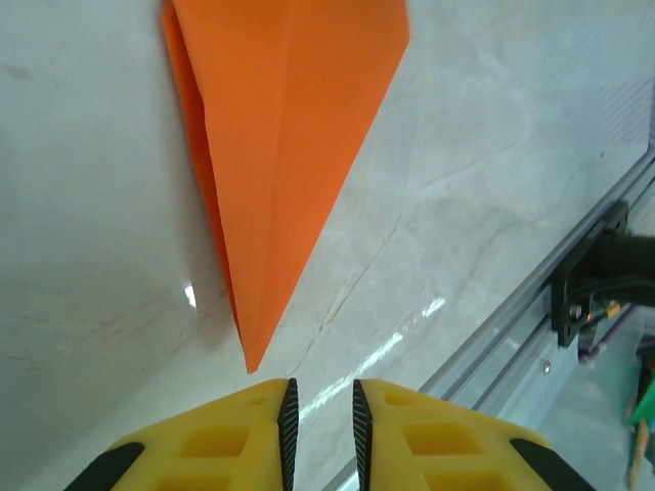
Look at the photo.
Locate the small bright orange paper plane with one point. x=298, y=134
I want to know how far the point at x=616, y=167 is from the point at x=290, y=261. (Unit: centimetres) 43.0
